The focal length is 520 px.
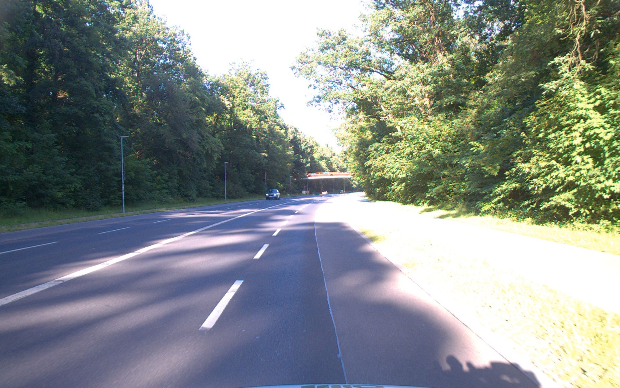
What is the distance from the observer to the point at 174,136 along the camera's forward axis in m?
56.2

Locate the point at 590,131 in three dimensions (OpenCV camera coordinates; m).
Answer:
(7.74, -1.59, 14.65)

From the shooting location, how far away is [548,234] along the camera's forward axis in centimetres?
1612

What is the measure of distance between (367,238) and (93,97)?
2624cm

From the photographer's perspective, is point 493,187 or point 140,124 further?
point 140,124

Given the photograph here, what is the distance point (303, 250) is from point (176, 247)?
3.41 m

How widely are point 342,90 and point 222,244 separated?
33584mm

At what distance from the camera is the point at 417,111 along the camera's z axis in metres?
38.8

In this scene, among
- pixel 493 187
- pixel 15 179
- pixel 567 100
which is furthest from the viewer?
pixel 15 179

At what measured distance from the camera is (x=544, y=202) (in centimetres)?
2025

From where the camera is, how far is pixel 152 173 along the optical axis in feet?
151

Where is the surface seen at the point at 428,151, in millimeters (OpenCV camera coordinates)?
(7599, -2529, 34877)

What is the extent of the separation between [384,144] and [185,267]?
124 ft

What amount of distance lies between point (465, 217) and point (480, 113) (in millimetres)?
8880

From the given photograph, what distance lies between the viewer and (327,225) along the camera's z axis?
78.3 ft

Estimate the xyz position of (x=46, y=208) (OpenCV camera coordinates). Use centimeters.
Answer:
(-1608, 102, 3125)

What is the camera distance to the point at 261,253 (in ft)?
42.2

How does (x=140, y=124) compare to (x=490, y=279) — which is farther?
(x=140, y=124)

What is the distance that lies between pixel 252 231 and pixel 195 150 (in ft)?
140

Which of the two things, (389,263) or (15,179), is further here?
(15,179)

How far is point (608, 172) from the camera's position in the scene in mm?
14284

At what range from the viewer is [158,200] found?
169ft

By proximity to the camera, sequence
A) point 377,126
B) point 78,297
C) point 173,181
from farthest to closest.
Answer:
point 173,181
point 377,126
point 78,297
